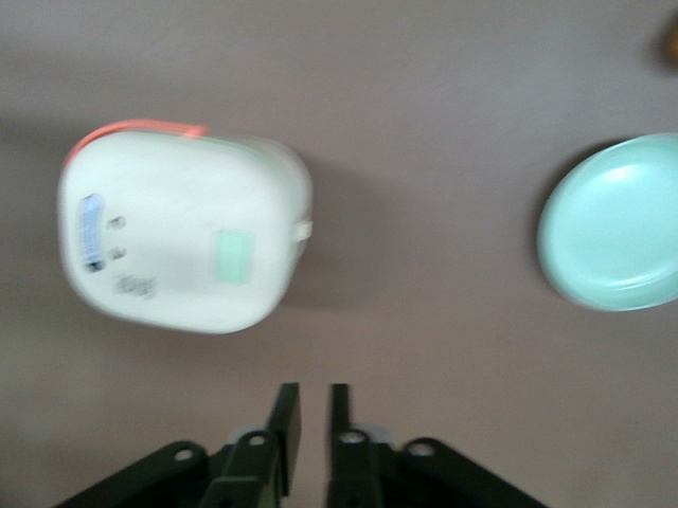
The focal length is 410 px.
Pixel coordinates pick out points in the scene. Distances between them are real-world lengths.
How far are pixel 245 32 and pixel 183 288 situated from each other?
0.290m

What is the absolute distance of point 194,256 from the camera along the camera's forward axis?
1.080 ft

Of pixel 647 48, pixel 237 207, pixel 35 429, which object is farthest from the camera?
pixel 35 429

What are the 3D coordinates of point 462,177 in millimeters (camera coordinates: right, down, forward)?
(137, -90, 471)

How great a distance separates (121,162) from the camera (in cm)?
31.0

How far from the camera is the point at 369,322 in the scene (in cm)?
53.3

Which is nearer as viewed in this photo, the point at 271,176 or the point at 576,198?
the point at 271,176

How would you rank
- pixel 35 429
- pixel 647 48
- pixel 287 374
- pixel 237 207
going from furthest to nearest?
pixel 35 429 > pixel 287 374 > pixel 647 48 > pixel 237 207

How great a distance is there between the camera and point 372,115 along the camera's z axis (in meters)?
0.458

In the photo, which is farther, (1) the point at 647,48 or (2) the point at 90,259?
(1) the point at 647,48

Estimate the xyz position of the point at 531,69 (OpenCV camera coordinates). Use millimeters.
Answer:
(201, -199, 433)

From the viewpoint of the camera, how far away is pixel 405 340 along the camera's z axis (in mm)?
538

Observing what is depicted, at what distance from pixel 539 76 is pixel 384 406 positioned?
454 mm

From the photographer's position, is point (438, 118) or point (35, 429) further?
point (35, 429)

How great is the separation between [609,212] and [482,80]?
209 mm

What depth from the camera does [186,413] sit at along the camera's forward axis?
23.48 inches

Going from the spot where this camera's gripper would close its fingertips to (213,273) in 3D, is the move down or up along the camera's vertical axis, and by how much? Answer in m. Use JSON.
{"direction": "up", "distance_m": 0.038}

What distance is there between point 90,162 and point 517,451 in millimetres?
626

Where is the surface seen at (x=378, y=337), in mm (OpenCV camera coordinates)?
(46, 109, 539)

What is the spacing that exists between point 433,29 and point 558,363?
43.9 cm

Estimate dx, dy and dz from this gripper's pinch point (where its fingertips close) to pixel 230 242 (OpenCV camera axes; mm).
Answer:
(-81, -63, 171)

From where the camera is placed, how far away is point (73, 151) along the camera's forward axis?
491 mm

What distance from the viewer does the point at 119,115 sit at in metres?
0.475

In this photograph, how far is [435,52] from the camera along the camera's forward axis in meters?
0.435

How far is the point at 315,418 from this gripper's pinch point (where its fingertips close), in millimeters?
468

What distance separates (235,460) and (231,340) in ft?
1.570

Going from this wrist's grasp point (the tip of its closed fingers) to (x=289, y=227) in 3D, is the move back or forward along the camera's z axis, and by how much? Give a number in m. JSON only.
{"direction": "forward", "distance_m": 0.184}
